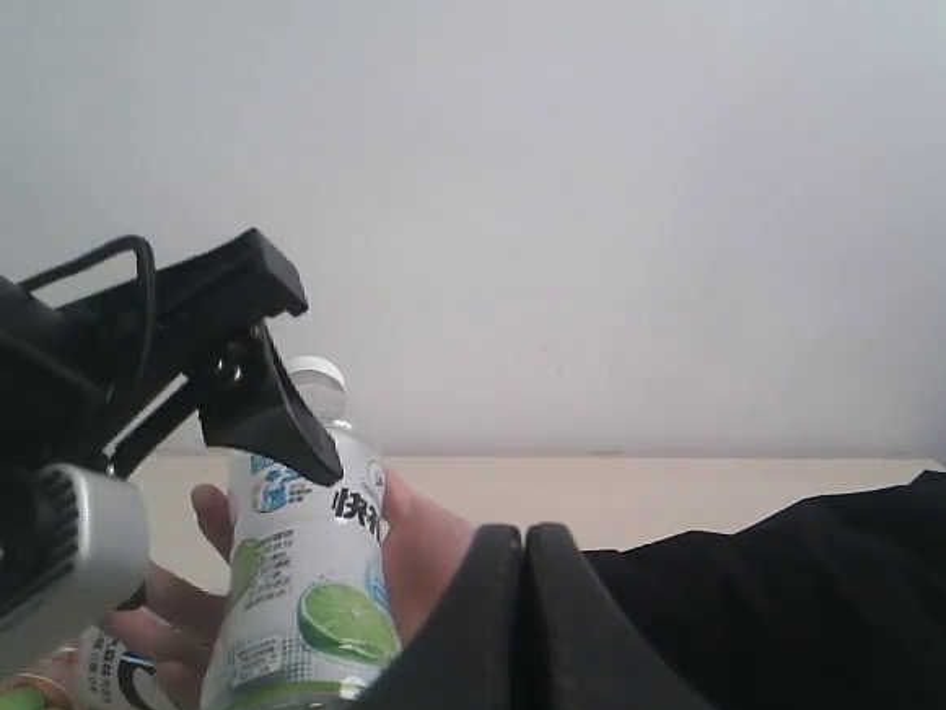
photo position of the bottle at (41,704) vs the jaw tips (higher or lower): lower
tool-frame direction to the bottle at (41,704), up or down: down
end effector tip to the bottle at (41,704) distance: 322 mm
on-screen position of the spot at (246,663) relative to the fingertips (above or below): below
